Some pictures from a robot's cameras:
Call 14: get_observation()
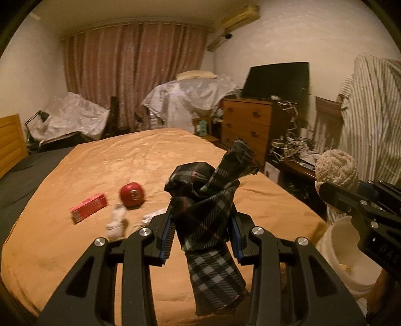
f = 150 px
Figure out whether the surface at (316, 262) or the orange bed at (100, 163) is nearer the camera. The surface at (316, 262).
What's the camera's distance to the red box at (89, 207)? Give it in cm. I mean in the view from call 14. 34.9 cm.
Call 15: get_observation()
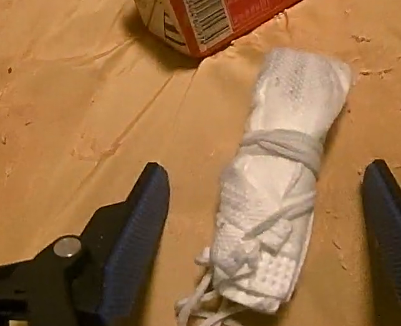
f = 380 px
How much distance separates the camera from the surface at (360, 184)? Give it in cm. 12.5 cm.
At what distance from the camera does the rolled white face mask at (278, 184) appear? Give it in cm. 10.7 cm.
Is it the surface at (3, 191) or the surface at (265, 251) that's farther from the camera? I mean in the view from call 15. The surface at (3, 191).
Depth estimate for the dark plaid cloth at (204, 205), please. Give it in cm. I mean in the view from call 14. 8.9 cm.
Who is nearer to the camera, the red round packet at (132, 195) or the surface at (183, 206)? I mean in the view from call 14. The surface at (183, 206).
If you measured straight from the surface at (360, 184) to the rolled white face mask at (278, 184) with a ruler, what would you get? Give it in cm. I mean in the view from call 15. 3.7 cm.
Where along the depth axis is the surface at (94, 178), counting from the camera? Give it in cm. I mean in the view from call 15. 14.0 cm.
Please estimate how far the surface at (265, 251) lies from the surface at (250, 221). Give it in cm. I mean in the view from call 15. 0.9 cm.
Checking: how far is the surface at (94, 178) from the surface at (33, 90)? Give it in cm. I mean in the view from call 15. 5.9 cm.
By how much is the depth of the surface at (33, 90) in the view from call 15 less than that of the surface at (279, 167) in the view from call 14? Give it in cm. 95.9 cm.
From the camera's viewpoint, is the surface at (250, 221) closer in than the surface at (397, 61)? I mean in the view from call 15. Yep.
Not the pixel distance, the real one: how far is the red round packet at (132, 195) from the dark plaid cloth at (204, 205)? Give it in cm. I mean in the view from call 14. 36.8 cm.
